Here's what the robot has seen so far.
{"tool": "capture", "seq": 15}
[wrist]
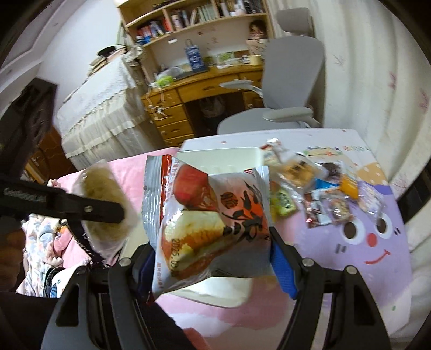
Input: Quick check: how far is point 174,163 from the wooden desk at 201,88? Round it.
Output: 126 centimetres
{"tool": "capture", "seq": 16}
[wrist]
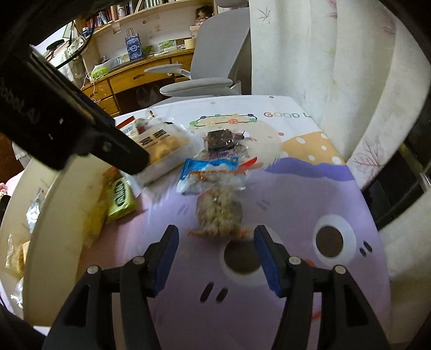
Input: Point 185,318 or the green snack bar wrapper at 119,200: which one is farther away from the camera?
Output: the green snack bar wrapper at 119,200
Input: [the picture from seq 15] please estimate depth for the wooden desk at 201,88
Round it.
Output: 111 centimetres
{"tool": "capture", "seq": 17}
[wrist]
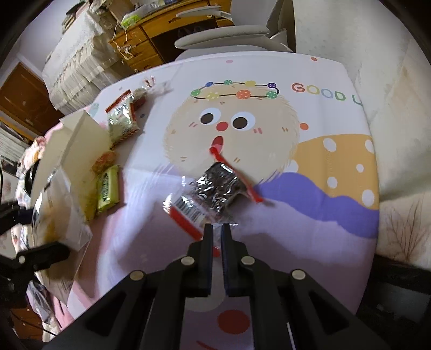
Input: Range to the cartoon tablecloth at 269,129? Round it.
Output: 17 centimetres
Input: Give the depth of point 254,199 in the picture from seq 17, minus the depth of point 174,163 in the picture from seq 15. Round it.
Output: 6 centimetres
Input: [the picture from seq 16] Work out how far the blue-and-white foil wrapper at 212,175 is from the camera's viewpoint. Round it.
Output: 18 centimetres
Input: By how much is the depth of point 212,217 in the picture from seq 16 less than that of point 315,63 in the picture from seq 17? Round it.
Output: 4 centimetres
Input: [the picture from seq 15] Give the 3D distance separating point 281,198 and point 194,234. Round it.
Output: 31 centimetres
